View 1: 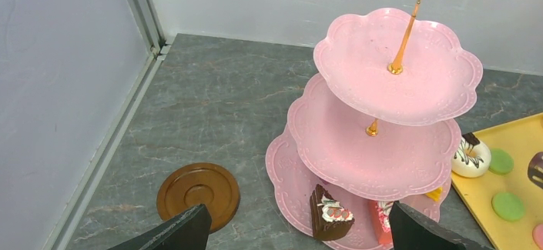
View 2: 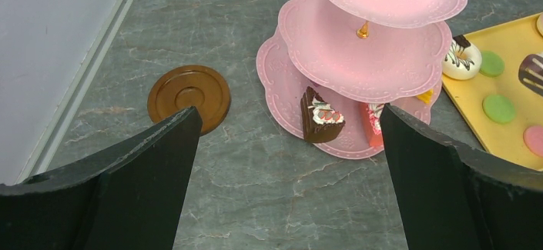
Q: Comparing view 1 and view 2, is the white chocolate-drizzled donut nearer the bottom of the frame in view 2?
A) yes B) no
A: B
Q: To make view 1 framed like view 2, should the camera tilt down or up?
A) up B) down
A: B
